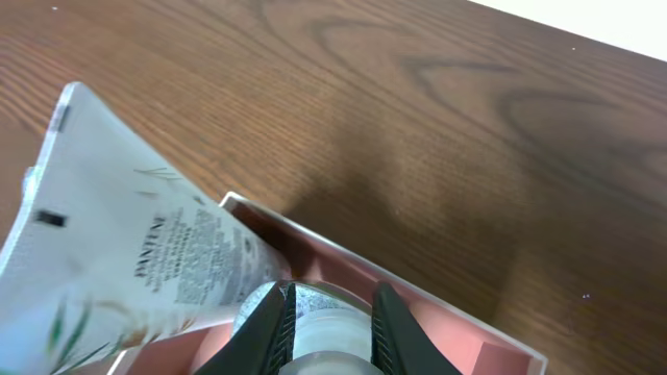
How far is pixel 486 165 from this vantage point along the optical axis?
0.948 ft

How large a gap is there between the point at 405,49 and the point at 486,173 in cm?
14.8

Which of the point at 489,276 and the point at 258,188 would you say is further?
the point at 258,188

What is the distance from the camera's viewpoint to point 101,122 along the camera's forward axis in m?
0.09

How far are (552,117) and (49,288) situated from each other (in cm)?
35.4

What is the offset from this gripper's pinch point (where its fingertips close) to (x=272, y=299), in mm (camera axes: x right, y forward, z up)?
(-14, -11, 7)

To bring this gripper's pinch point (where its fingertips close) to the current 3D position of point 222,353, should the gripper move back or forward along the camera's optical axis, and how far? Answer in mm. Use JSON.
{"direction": "back", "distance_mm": 33}

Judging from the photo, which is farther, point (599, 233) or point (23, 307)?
point (599, 233)

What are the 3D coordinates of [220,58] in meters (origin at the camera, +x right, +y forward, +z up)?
(-0.117, 0.360, 0.136)

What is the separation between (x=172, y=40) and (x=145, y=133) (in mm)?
118

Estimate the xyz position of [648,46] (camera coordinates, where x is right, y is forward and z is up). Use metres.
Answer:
(0.285, 0.301, 0.125)

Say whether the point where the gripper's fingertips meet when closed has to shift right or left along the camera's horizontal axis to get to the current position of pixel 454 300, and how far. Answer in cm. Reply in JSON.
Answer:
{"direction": "right", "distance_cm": 9.4}

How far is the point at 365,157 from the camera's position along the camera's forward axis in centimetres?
30.3

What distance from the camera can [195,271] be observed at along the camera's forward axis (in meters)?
0.13

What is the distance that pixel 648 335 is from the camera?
234 millimetres

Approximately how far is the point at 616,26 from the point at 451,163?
0.636 feet

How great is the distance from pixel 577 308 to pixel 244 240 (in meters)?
0.24

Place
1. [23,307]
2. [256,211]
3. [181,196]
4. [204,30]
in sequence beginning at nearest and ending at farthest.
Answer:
[23,307] → [181,196] → [256,211] → [204,30]

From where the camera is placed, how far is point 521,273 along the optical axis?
0.842ft

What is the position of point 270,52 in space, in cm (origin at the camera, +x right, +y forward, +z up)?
(-6.3, 35.5, 14.1)

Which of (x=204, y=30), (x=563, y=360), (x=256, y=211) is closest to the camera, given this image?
(x=256, y=211)

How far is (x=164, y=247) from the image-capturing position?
0.386 ft

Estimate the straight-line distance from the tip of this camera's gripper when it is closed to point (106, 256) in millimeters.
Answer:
66

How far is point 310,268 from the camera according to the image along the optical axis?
0.890 feet

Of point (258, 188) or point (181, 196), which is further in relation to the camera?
point (258, 188)

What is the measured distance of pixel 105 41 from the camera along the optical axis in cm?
38.7

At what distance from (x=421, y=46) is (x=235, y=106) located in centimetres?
19.6
